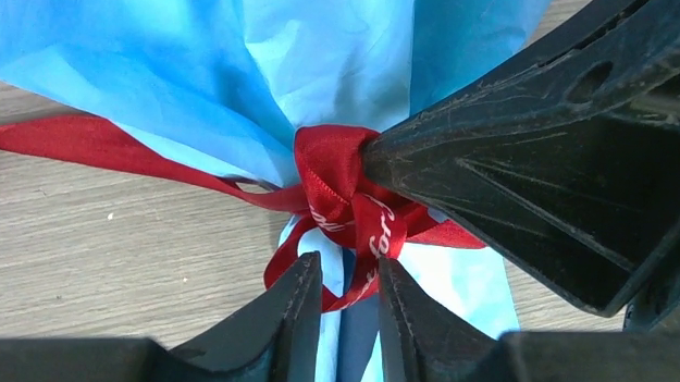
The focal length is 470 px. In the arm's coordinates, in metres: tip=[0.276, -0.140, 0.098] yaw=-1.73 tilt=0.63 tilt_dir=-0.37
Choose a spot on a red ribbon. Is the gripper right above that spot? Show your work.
Red ribbon: at (363, 216)
Where the gripper would land: (344, 262)
Offset right in the picture ≈ 0.004 m
Offset up in the picture ≈ 0.017 m
Picture right, in the arm's axes = (cos(yaw), sin(yaw)) = (cos(-1.73), sin(-1.73)) = (-0.159, -0.987)
Picture up, in the arm's axes = (-sin(yaw), cos(yaw)) = (0.987, -0.159)
Move = offset right × picture right + offset up × picture up = 0.004 × (-0.159, -0.987) + 0.017 × (0.987, -0.159) = (0.016, -0.007) m
Target = tip + move = (0.276, -0.140) + (0.016, -0.007) = (0.292, -0.147) m
Length of the move = √(0.016² + (-0.007)²) = 0.017 m
Lined up (within 0.02 m)? 0.017 < 0.02, so yes
